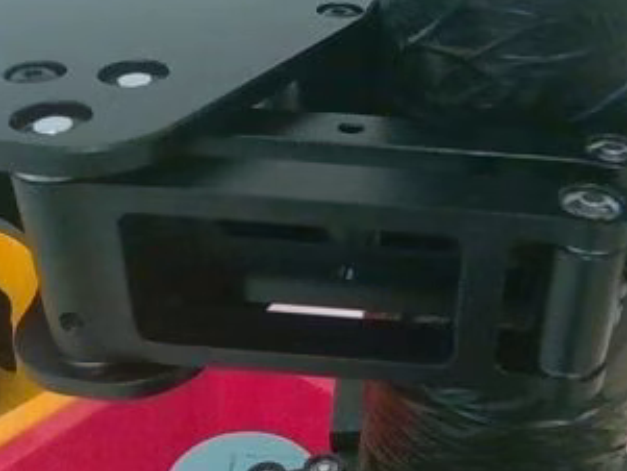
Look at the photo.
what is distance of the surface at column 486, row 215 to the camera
The surface at column 486, row 215 sits about 7.6 centimetres away.

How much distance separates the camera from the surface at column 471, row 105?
About 8.9 centimetres.

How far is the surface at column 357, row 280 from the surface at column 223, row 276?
They're about 1.4 centimetres apart.

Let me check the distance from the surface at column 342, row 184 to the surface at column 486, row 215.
I'd say 1.4 centimetres.

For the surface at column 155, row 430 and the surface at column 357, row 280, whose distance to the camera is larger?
The surface at column 155, row 430 is deeper.

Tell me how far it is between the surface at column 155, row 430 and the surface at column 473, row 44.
Straight line: 27.7 centimetres.

